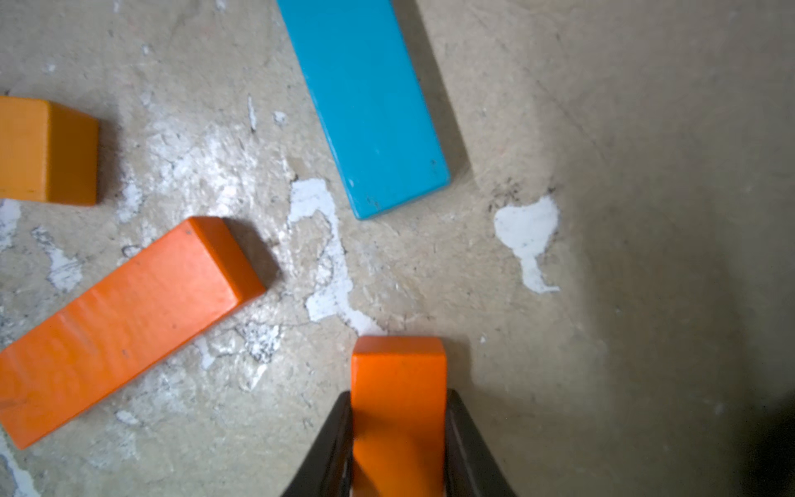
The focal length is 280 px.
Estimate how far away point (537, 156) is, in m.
0.09
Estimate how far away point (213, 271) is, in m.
0.08
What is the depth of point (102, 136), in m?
0.10
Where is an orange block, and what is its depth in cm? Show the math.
Pixel: (189, 280)
Edges: (90, 289), (143, 370)
Apparent span = √((143 − 90)² + (370 − 289)²) = 97 px
Physical span ≈ 2.8 cm
Distance = focal length × physical span ÷ apparent span = 280 × 2.8 ÷ 97 = 8.1 cm
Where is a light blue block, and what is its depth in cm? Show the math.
Pixel: (346, 38)
Edges: (316, 111), (415, 76)
Apparent span = √((415 − 316)² + (111 − 76)²) = 105 px
Physical span ≈ 2.8 cm
Distance = focal length × physical span ÷ apparent span = 280 × 2.8 ÷ 105 = 7.5 cm
